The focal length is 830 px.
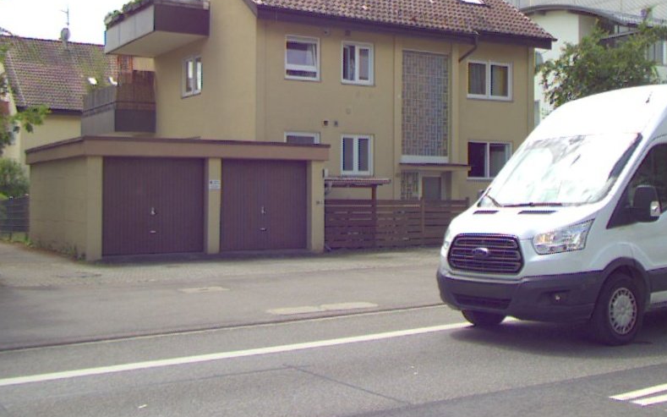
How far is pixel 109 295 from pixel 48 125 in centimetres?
3710

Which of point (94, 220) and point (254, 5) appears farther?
point (254, 5)

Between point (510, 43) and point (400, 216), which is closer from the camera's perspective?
point (400, 216)

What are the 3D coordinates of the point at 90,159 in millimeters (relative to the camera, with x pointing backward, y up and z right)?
(-17786, 1026, -5266)

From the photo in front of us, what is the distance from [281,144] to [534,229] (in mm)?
11908

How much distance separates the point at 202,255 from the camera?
18793 mm

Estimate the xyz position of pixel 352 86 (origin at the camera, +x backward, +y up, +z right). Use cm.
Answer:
(-2539, 359, 54)

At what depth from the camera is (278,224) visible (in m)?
20.6

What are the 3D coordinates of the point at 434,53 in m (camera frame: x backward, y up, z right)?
(-27.20, 4.88, 3.26)

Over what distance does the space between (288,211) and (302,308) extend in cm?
1006

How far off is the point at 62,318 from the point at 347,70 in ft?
57.8

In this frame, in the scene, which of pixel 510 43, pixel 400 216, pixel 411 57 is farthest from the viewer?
pixel 510 43

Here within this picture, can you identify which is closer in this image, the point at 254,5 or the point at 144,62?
the point at 254,5

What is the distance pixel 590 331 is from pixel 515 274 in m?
0.92

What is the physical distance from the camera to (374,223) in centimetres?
2226

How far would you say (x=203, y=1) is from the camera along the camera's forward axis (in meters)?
26.4

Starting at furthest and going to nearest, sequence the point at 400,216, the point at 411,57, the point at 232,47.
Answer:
the point at 411,57, the point at 232,47, the point at 400,216

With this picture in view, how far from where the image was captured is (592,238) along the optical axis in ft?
28.0

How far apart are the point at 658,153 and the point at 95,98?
85.8 feet

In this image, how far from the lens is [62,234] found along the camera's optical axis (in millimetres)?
19292

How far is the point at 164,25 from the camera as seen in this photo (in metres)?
25.7

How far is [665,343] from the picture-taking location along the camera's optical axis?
8068 mm

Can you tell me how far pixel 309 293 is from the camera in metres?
12.2
